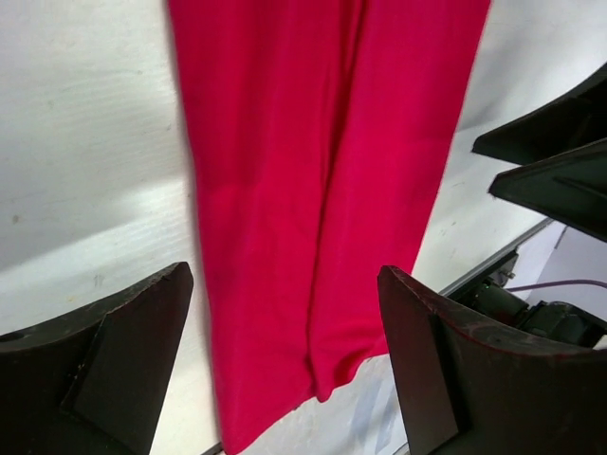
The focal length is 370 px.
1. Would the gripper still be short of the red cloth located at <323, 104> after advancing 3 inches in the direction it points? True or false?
true
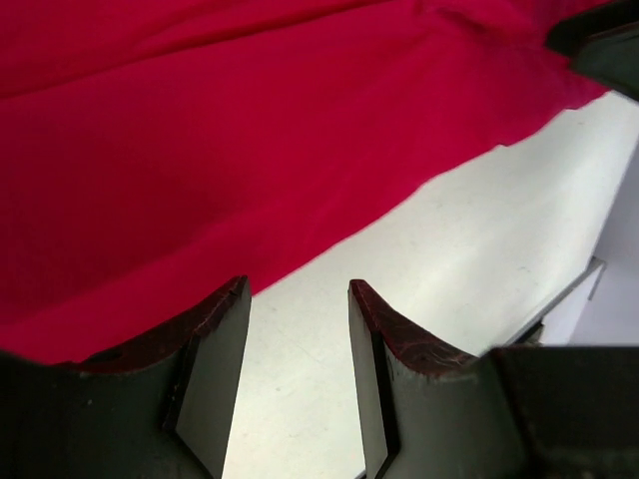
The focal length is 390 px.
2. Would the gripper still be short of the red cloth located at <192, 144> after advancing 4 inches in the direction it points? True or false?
false
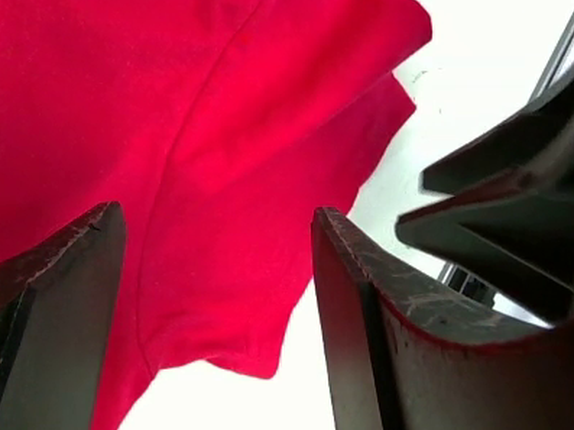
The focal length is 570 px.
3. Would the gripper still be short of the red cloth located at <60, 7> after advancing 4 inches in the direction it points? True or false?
false
